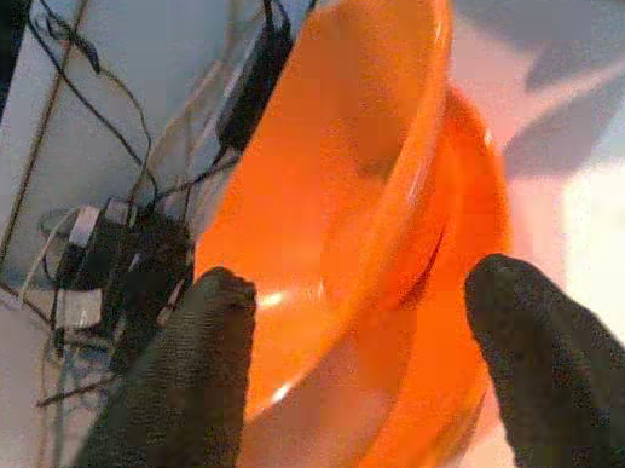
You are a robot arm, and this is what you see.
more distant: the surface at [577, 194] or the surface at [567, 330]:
The surface at [577, 194]
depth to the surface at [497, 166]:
0.178 metres
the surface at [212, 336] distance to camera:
0.079 metres
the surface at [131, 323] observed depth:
0.420 metres
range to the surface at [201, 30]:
0.510 metres
